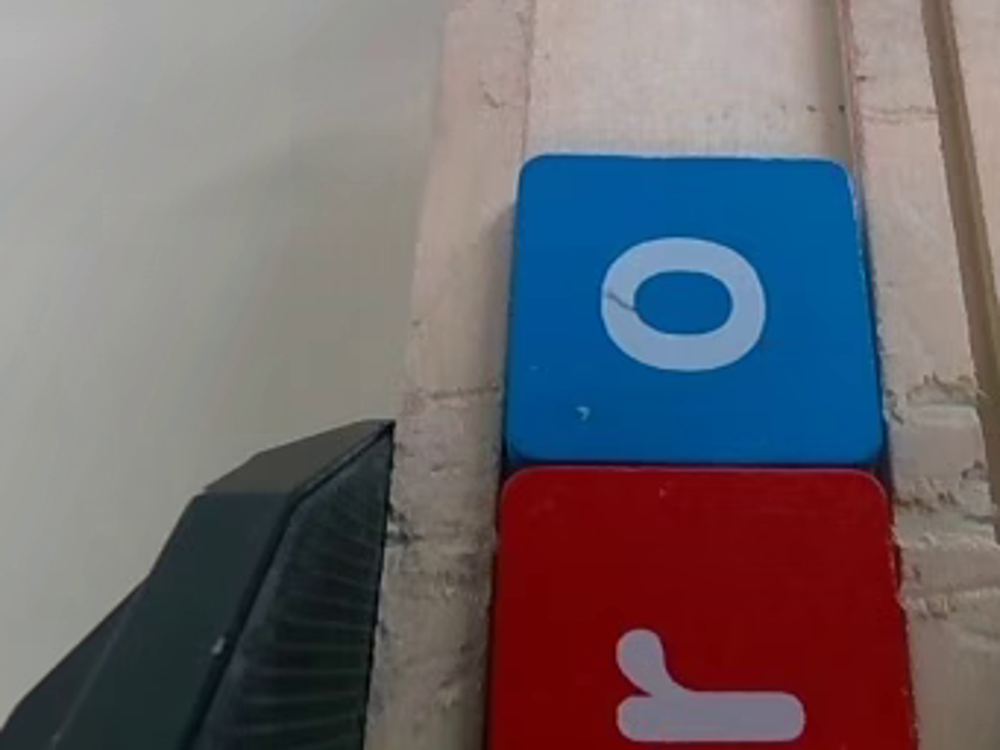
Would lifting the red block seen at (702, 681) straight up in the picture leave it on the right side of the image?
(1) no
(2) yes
2
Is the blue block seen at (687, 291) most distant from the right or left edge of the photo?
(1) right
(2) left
2
